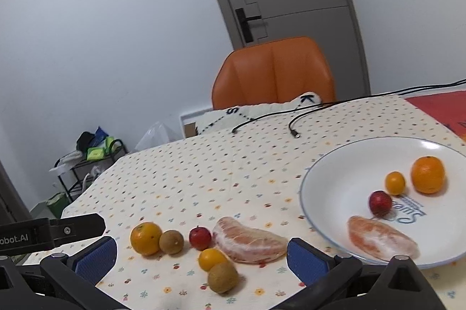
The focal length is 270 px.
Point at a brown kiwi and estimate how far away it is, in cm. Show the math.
Position in the image: (171, 242)
Edge pixels: (158, 242), (184, 242)
Apparent size = 184 − 158 = 26 px
Actual size ≈ 2.7 cm
Depth = focal length × actual size ÷ apparent size = 270 × 2.7 ÷ 26 = 28.0 cm
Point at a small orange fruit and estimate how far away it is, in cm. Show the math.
Position in the image: (211, 259)
Edge pixels: (199, 264), (222, 252)
Apparent size = √((222 − 199)² + (264 − 252)²) = 26 px
Actual size ≈ 2.4 cm
Depth = focal length × actual size ÷ apparent size = 270 × 2.4 ÷ 26 = 24.9 cm
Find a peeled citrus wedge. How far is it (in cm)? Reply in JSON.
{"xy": [249, 241], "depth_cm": 23.8}
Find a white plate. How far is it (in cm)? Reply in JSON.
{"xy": [335, 168], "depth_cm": 27.7}
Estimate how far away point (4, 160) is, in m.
2.231
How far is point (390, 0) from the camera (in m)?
0.846
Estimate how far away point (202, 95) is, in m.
1.792
